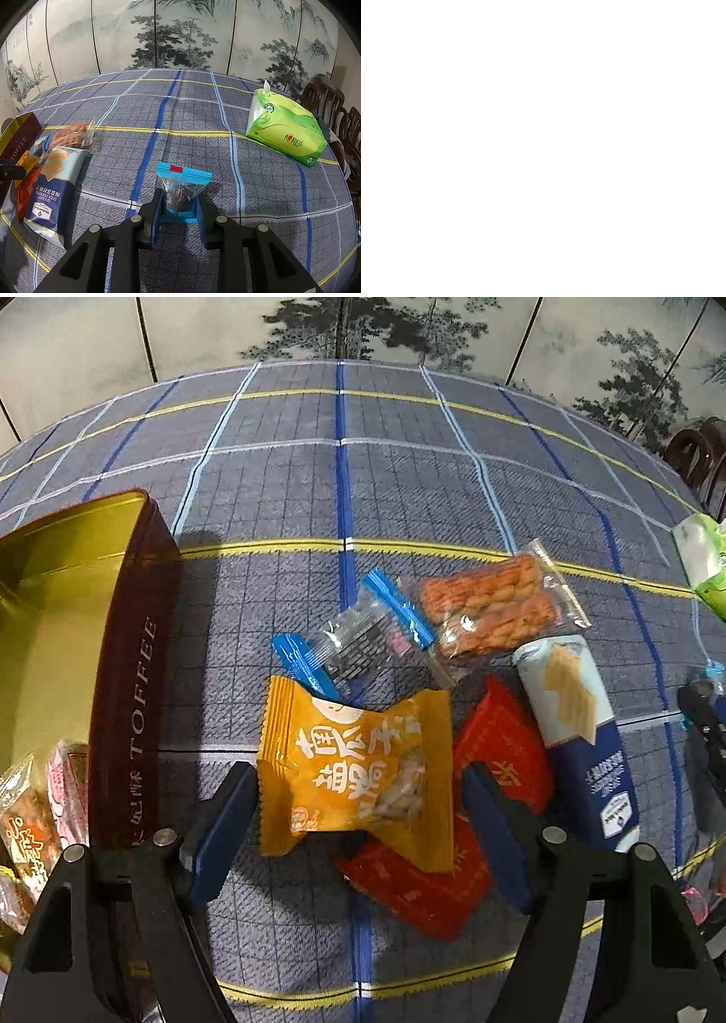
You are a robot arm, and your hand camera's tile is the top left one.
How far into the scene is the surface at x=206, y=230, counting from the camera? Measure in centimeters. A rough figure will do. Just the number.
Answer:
7
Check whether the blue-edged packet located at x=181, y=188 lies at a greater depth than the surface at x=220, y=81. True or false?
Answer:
False.
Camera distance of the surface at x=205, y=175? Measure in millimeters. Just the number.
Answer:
107
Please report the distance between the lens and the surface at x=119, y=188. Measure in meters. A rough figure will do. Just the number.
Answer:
0.13
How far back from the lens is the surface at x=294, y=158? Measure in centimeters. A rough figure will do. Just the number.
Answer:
15
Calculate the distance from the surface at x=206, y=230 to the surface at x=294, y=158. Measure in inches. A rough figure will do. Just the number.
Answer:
7
